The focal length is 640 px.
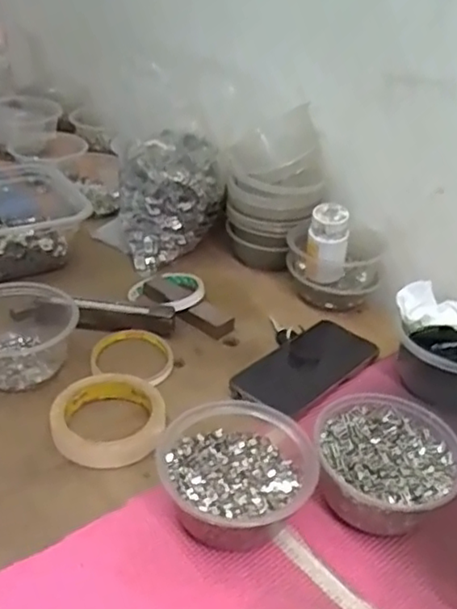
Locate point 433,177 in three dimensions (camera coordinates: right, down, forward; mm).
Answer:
(219, -136, 678)

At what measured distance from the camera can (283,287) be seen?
77.2 centimetres

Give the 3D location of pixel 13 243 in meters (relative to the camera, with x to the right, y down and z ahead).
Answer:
(-0.240, -0.068, 0.714)

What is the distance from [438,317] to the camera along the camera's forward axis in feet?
2.069

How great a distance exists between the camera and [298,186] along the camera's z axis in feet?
2.470

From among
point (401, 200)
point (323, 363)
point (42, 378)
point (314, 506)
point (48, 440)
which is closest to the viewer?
point (314, 506)

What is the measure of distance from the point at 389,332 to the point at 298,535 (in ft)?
1.071

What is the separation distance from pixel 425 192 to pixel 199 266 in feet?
0.929

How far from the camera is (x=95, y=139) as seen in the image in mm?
1040

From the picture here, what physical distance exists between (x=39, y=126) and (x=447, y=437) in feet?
2.614

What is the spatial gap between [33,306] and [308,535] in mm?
361

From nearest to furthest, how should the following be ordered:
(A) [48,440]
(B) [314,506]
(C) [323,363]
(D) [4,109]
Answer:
(B) [314,506] < (A) [48,440] < (C) [323,363] < (D) [4,109]

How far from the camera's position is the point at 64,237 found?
740 mm

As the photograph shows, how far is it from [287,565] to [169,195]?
0.454 m

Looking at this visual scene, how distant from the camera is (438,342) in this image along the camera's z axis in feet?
1.964

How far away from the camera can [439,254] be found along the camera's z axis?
688 mm

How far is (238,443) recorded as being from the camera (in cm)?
50.2

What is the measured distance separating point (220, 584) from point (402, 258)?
0.422 meters

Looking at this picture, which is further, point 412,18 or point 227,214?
point 227,214

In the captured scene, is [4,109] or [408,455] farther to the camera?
[4,109]

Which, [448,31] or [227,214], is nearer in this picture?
[448,31]

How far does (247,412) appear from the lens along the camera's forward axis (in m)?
0.511

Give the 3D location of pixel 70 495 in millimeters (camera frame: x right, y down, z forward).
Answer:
(-127, 153, 510)
